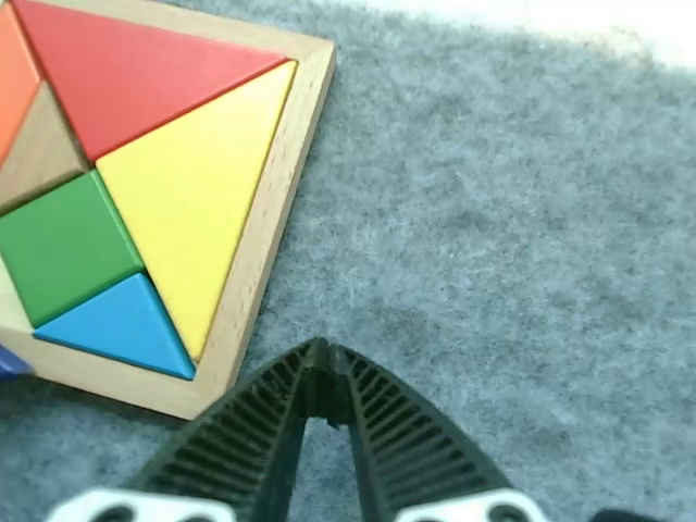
Input: Please tell me the depth of point (x=668, y=34) as seen from the camera.
Options: 0.271 m | 0.159 m
Output: 0.159 m
Input: does the camera sit more than 0.06 m from the blue-grey carpet at pixel (x=522, y=218)
Options: Yes | No
Output: Yes
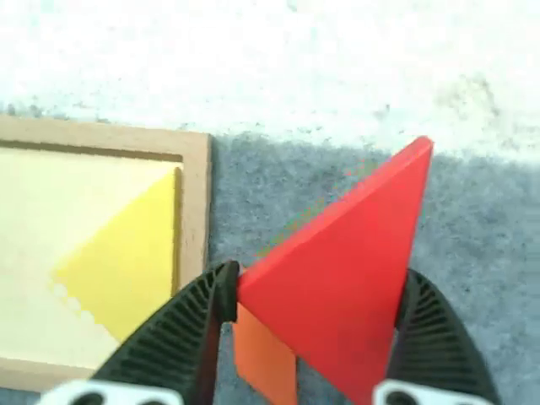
Input: Please tell me the depth of the tray at pixel (x=196, y=202) as seen from the camera.
Options: 0.145 m | 0.073 m | 0.037 m | 0.018 m
Output: 0.145 m
Input: does the camera sit more than 0.07 m from the large red triangle at pixel (x=346, y=261)
Options: No | Yes
Output: Yes
